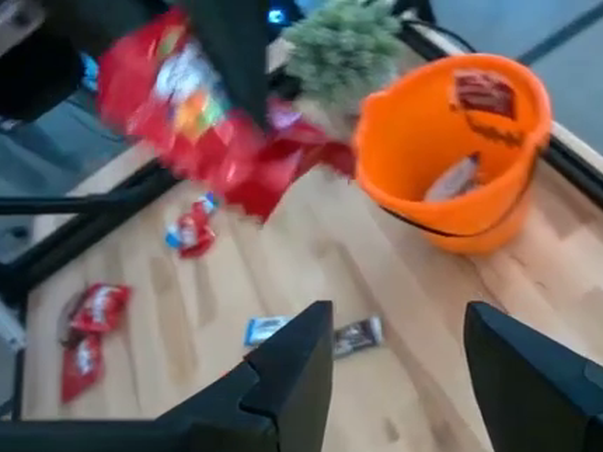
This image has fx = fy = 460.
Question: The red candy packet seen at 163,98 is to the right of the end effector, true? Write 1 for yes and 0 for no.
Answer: 0

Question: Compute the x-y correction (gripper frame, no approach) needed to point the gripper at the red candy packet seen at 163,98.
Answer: 0.058 m to the left, 0.051 m up

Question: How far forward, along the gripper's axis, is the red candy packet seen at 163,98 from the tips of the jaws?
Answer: About 0.015 m

